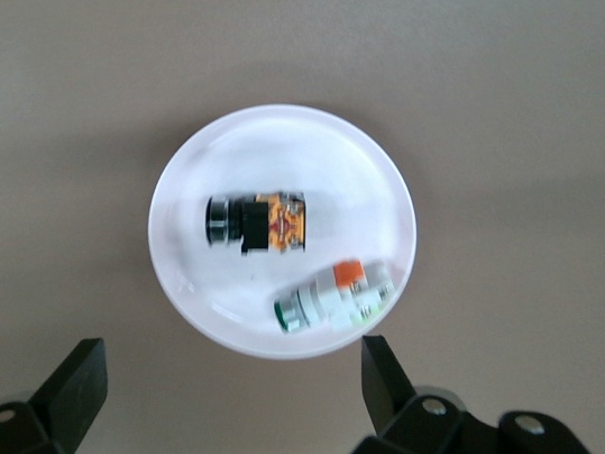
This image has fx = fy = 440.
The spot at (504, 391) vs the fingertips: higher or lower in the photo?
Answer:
lower
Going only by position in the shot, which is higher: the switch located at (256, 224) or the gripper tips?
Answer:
the switch located at (256, 224)
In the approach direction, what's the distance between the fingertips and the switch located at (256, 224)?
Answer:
approx. 12.7cm
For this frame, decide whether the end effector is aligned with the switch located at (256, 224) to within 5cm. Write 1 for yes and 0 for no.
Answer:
1
